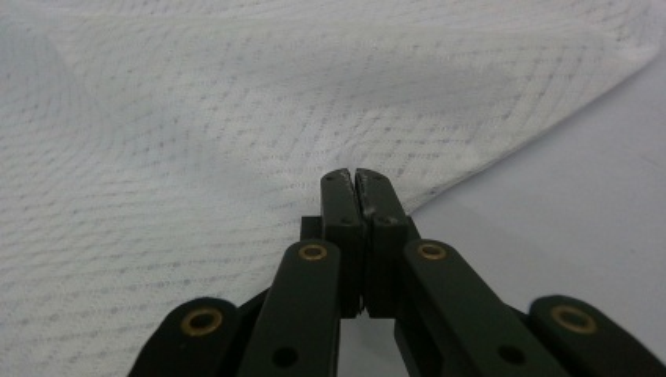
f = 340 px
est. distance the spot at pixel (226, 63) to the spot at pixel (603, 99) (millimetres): 139
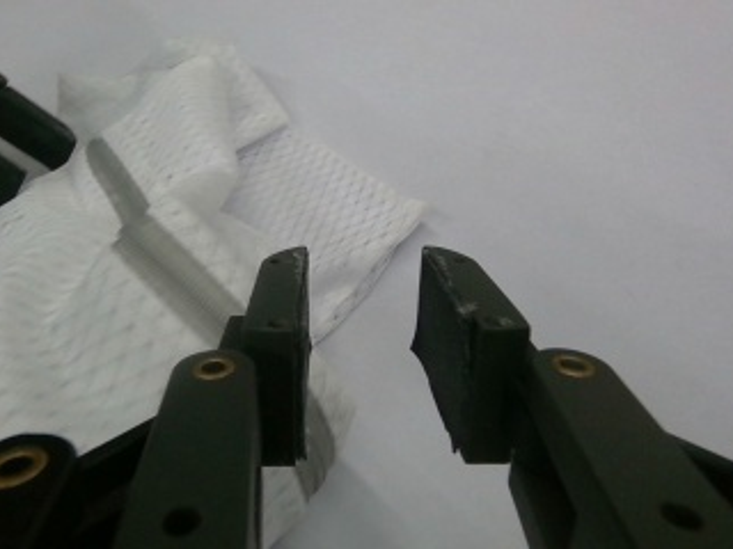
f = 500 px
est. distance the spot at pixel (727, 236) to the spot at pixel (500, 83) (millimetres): 130
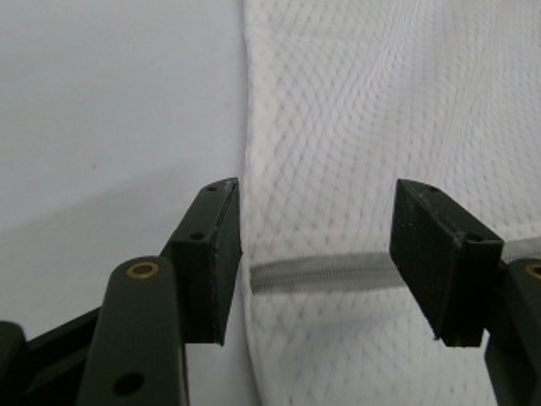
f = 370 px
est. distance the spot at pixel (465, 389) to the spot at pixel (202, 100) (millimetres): 161
